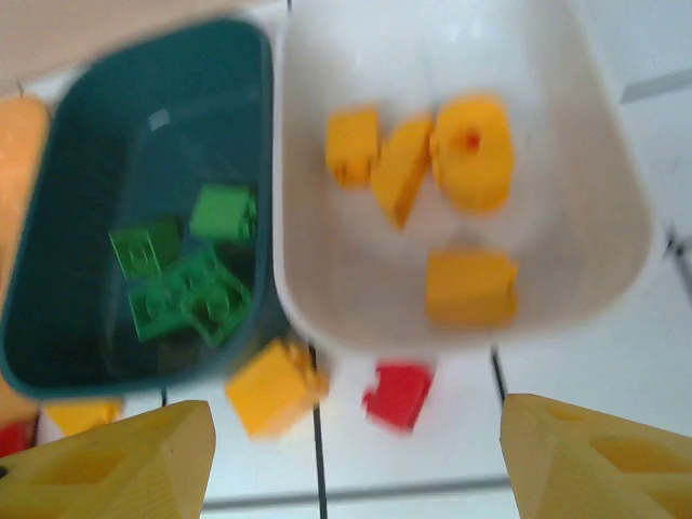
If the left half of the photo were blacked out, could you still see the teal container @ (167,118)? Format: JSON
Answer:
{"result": "no"}
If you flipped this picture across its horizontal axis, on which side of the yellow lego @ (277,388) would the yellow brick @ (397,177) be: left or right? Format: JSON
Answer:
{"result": "right"}
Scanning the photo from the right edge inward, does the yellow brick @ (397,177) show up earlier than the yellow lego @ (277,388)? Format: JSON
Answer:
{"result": "yes"}
